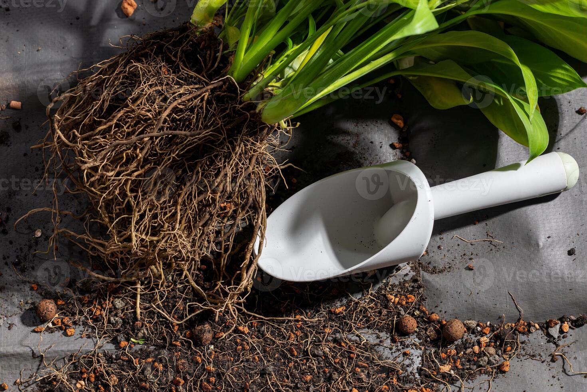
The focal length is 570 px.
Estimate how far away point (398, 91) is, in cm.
48.6
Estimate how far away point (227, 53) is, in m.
0.42
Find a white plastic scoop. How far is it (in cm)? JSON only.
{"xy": [389, 213], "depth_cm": 44.9}
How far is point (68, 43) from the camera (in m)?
0.47
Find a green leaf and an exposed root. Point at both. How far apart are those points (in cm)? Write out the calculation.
Green leaf: pixel (498, 101), depth ≈ 43.3 cm
Exposed root: pixel (164, 169), depth ≈ 41.4 cm
Difference across the image ≈ 25.5 cm
Depth difference = 43.3 - 41.4 = 1.9 cm
Straight-line distance = √(difference across the image² + depth difference²) = √(25.5² + 1.9²) = 25.6 cm
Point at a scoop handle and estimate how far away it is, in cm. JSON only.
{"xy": [506, 185], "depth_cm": 44.0}
